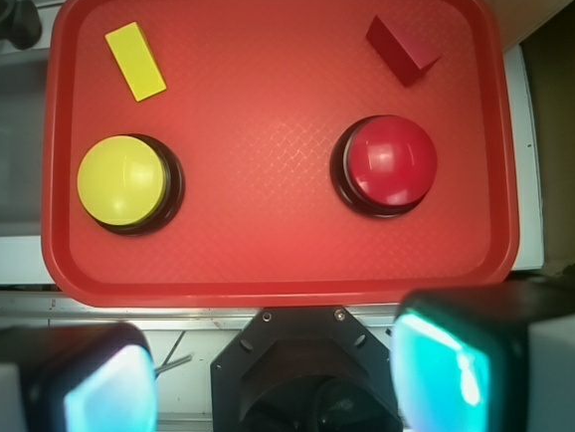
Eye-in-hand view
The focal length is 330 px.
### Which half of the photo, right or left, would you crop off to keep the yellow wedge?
right

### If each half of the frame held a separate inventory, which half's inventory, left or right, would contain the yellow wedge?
left

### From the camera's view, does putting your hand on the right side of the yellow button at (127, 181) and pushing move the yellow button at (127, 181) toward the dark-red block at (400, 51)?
no

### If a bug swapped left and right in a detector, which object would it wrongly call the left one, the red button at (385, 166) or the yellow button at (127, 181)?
the red button

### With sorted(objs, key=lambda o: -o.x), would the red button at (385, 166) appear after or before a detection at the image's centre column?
before

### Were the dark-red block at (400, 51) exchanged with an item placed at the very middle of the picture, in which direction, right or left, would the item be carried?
right

